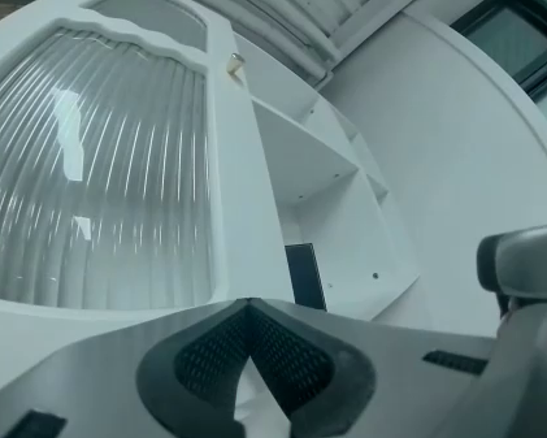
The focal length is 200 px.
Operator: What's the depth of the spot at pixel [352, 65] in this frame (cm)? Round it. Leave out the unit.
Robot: 116
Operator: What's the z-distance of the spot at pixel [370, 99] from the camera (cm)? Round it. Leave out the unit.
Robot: 108
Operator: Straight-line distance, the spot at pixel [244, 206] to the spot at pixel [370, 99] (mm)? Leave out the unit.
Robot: 1358
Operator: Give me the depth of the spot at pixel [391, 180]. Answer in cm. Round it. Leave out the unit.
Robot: 99
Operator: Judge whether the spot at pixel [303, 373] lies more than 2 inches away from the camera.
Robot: yes
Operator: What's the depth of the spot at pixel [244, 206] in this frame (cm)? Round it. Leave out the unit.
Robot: 15
